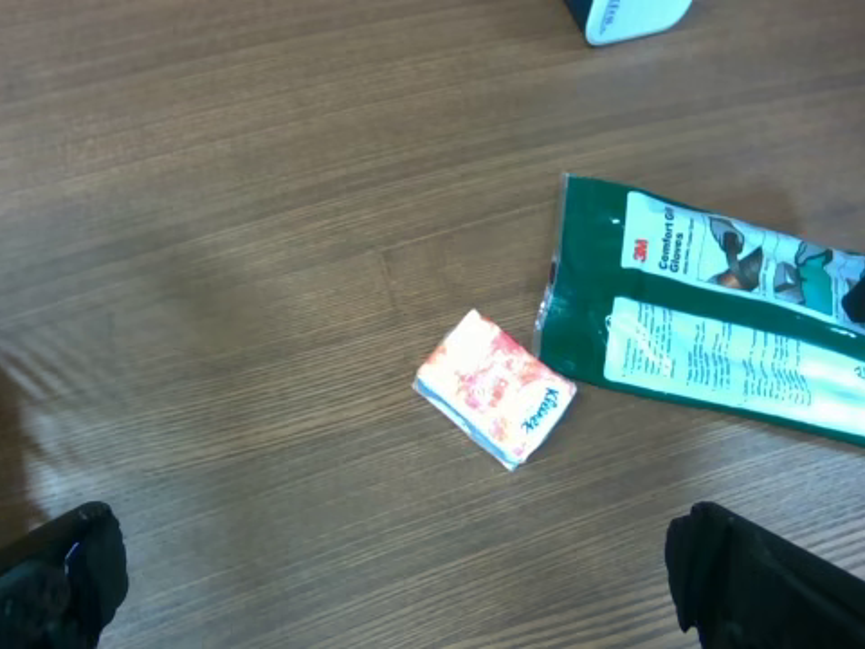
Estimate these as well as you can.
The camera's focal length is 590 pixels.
How far is the printed label at (701, 249) from where the picture was taken? (Unit: cm) Number only.
Answer: 37.3
Looking down from my wrist, is the printed label at (701, 249) off to my left? Reply YES or NO.
Answer: NO.
Should the end effector go left or right so it's aligned with the small red-and-white tissue packet?
Answer: right
